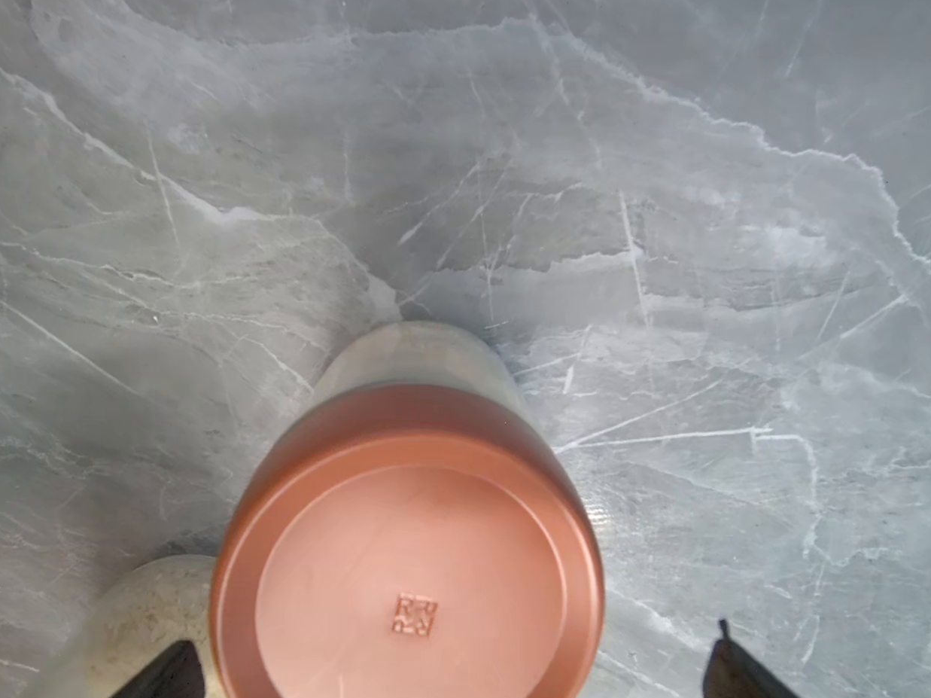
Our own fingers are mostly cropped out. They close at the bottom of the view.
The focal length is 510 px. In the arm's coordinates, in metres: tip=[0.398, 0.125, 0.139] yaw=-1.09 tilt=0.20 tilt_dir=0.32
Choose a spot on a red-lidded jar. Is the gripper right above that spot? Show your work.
Red-lidded jar: at (409, 603)
Where the gripper would land: (454, 618)
Offset right in the picture ~ -0.009 m
Offset up in the picture ~ 0.004 m
Picture right, in the arm's axes = (cos(yaw), sin(yaw)) = (cos(-1.09), sin(-1.09)) = (0.462, -0.887)
Picture up, in the arm's axes = (-sin(yaw), cos(yaw)) = (0.887, 0.462)
Move = offset right * picture right + offset up * picture up = -0.009 * (0.462, -0.887) + 0.004 * (0.887, 0.462) = (-0.001, 0.010) m
Target = tip + move = (0.398, 0.125) + (-0.001, 0.010) = (0.397, 0.135) m
Distance to move = sqrt((-0.001)**2 + 0.010**2) = 0.010 m
Lined up (within 0.02 m)? 0.010 < 0.02, so yes
